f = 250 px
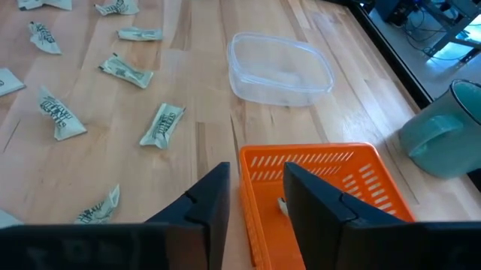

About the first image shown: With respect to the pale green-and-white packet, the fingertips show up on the right side of the frame.
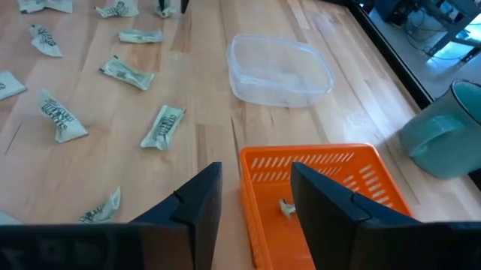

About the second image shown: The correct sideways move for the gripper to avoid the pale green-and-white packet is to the right.
